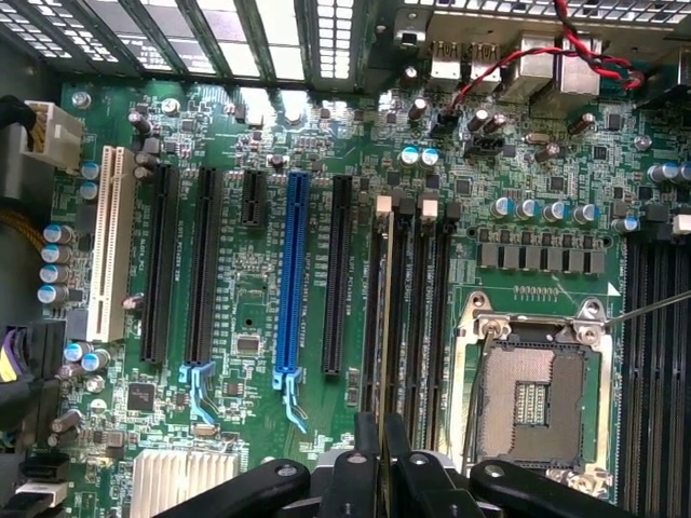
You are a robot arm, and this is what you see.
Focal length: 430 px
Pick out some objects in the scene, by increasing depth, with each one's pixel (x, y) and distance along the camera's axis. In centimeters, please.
white PCI slot: [110, 263]; 18.4 cm
cylindrical capacitor: [46, 294]; 18.8 cm
cylindrical capacitor: [49, 273]; 18.8 cm
cylindrical capacitor: [52, 254]; 18.8 cm
cylindrical capacitor: [93, 362]; 18.9 cm
blue expansion slot: [286, 371]; 18.9 cm
cylindrical capacitor: [53, 233]; 18.9 cm
cylindrical capacitor: [72, 418]; 19.1 cm
cylindrical capacitor: [140, 123]; 19.2 cm
cylindrical capacitor: [497, 121]; 19.4 cm
black RAM slot: [162, 240]; 19.4 cm
cylindrical capacitor: [418, 108]; 19.4 cm
cylindrical capacitor: [552, 150]; 19.5 cm
cylindrical capacitor: [584, 122]; 19.6 cm
black expansion slot: [204, 271]; 19.6 cm
cylindrical capacitor: [585, 214]; 19.7 cm
cylindrical capacitor: [555, 212]; 19.7 cm
black expansion slot: [342, 187]; 19.7 cm
cylindrical capacitor: [527, 208]; 19.8 cm
cylindrical capacitor: [625, 225]; 19.8 cm

